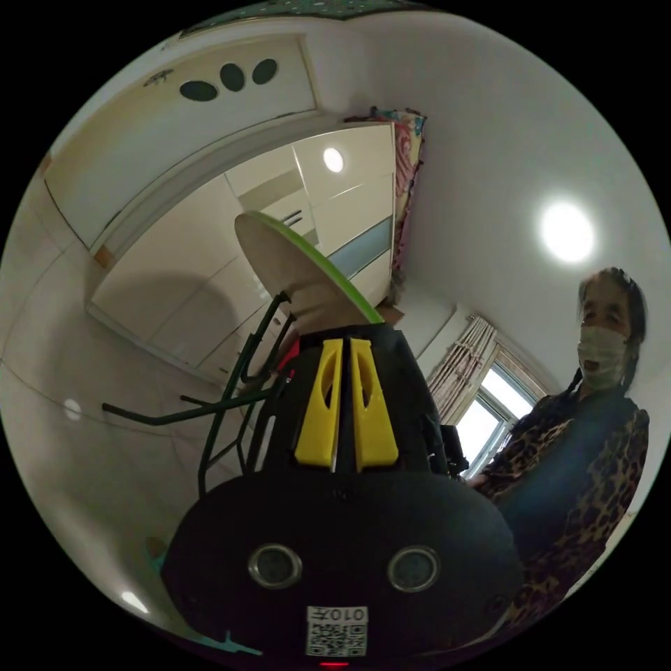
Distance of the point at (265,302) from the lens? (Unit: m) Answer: 1.308 m
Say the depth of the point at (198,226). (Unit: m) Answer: 0.667 m
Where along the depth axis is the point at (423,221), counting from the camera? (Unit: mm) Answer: 1940 mm
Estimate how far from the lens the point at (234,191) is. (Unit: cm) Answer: 67.5 cm
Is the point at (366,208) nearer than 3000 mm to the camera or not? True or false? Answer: true
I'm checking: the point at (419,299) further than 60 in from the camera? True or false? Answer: true
